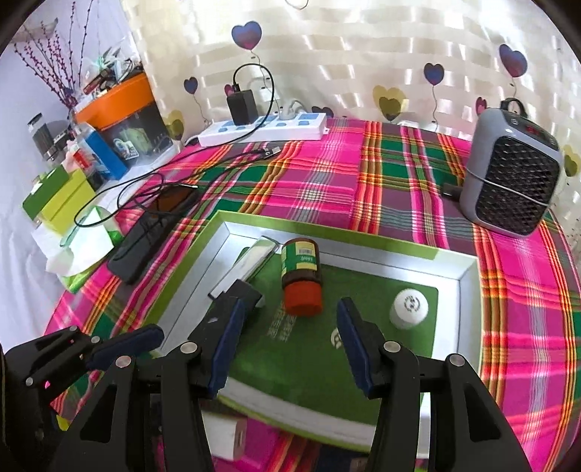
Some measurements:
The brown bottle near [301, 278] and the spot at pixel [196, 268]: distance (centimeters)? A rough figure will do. roughly 10 cm
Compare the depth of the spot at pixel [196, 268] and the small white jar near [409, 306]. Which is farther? the spot at pixel [196, 268]
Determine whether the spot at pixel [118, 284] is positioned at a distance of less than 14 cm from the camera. no
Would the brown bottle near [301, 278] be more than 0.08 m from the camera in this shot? yes
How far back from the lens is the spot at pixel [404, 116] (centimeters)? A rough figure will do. roughly 36 cm
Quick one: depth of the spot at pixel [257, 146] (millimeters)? roughly 379 mm
